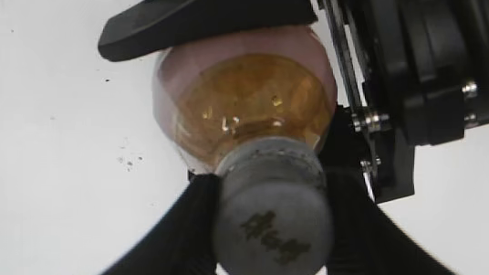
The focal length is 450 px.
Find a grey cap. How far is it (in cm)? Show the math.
Pixel: (273, 227)
Edge pixels: (215, 220), (328, 207)
Span in pixels = sqrt((328 - 215)^2 + (220 - 207)^2) = 114 px
Actual span: about 2.6 cm
Distance from the camera = focal length * actual span / span in pixels = 450 * 2.6 / 114 = 10.3 cm
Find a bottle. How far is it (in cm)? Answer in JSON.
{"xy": [244, 99], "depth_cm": 12.7}
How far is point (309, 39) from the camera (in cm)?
14.5
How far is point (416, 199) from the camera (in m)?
0.43
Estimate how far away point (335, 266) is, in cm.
11.1
